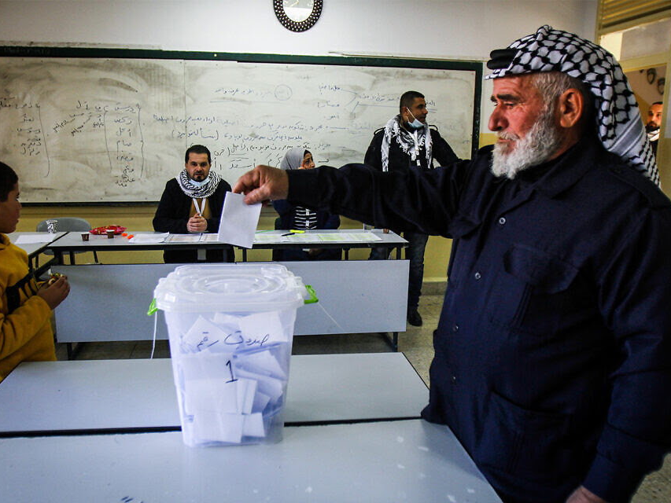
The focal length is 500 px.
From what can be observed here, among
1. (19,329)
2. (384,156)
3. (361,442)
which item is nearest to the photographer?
(361,442)

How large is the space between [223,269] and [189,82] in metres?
3.79

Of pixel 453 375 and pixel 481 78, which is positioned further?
pixel 481 78

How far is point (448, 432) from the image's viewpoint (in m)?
1.08

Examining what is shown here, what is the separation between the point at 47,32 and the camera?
421cm

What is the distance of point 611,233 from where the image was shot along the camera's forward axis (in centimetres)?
87

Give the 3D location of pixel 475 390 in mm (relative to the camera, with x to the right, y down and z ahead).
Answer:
(289, 286, 1023)

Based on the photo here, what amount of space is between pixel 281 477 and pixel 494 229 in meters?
0.65

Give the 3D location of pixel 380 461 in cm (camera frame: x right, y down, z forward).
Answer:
(9, 41, 98)

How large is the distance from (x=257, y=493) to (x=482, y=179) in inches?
32.1

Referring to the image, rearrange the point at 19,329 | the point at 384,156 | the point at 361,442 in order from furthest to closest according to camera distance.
the point at 384,156 → the point at 19,329 → the point at 361,442

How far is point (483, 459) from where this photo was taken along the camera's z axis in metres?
1.01

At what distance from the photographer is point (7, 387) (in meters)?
1.27

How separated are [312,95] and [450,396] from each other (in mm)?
3927

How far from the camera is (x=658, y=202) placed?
0.86m

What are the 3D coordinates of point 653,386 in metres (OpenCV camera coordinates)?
(0.53, 0.23, 0.83)

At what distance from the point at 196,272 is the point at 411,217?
53 centimetres

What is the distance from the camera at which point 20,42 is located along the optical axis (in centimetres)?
419

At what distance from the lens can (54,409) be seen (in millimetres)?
1166

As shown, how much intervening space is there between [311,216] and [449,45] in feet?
7.32

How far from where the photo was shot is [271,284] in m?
1.01

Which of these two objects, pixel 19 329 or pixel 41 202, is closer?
pixel 19 329

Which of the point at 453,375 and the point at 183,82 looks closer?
the point at 453,375
